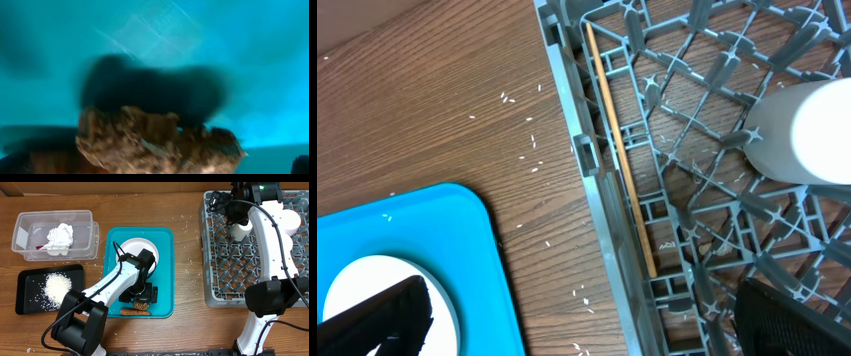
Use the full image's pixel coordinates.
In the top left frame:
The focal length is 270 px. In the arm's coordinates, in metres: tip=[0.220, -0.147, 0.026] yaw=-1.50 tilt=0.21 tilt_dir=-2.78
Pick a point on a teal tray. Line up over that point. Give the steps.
Teal tray: at (271, 18)
Where the gripper would land: (158, 126)
Gap right in the image ≈ 0.043 m
Gap up in the image ≈ 0.039 m
Image right, in the arm's axes = (cos(yaw), sin(yaw)) = (cos(-1.50), sin(-1.50)) = (0.071, -0.997)
Image up, in the arm's axes = (-sin(yaw), cos(yaw)) = (0.997, 0.071)
Move = gap right × image right + gap up × image up = 0.043 × (0.071, -0.997) + 0.039 × (0.997, 0.071) = (0.042, -0.040) m
Goal = tip + move = (0.220, -0.147) + (0.042, -0.040) = (0.262, -0.187) m
Distance to move = √(0.042² + (-0.040)²) = 0.058 m
Lined up before moving (within 0.02 m)? 0.058 ≥ 0.02, so no
